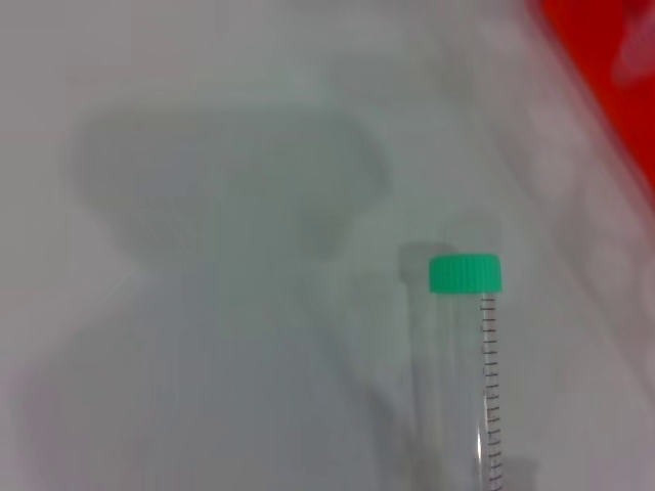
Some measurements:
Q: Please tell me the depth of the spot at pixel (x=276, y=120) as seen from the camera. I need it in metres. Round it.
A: About 0.23 metres from the camera.
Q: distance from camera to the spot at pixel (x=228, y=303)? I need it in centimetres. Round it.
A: About 21 centimetres.
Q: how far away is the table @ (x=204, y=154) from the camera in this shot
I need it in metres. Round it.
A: I'd estimate 0.22 metres.
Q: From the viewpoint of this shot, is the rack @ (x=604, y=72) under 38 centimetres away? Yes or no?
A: yes
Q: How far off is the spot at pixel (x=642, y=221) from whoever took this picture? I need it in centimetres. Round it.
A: Estimated at 23 centimetres.
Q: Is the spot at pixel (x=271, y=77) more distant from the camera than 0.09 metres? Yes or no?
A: yes
